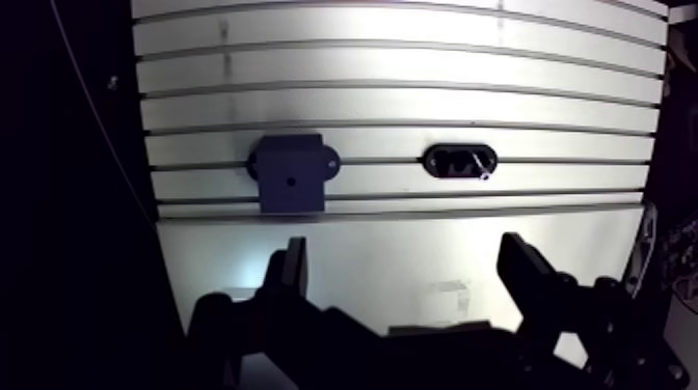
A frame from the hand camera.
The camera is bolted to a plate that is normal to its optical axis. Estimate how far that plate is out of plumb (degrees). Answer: 69 deg
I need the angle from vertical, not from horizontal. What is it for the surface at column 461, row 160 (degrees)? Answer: 50 deg
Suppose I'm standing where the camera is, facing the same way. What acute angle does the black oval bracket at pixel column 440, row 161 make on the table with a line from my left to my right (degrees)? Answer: 1 deg
